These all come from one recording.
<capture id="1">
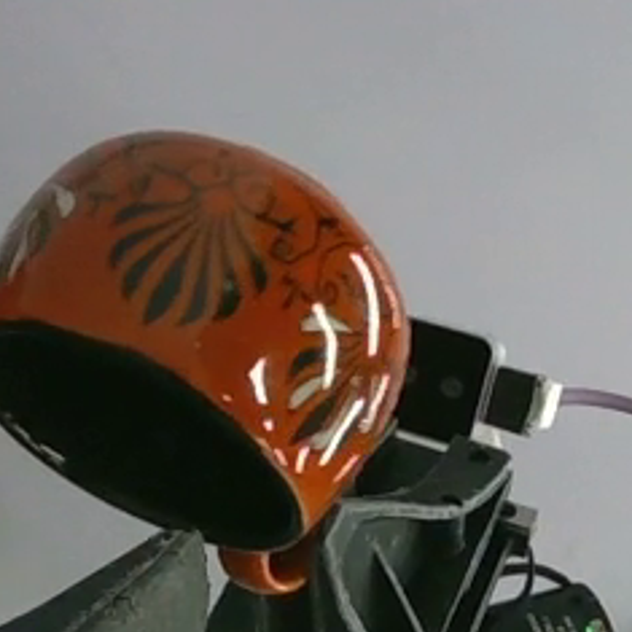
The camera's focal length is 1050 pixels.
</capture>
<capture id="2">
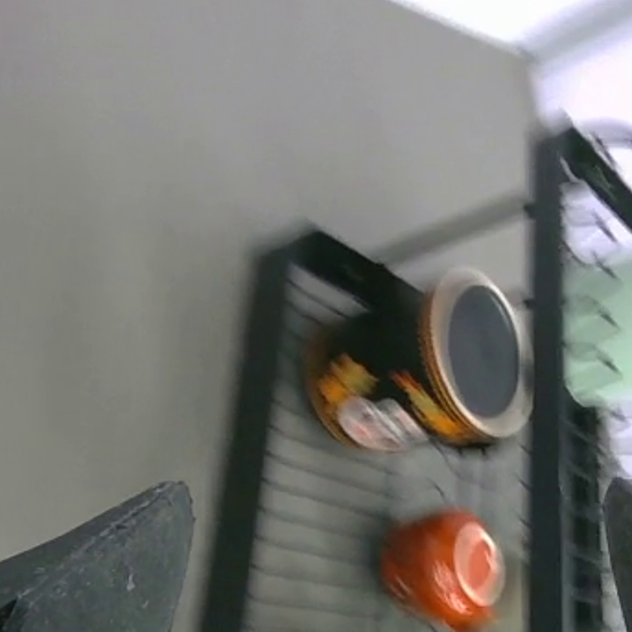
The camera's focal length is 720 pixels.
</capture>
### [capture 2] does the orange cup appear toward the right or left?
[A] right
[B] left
A

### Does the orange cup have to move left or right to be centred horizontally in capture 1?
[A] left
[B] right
B

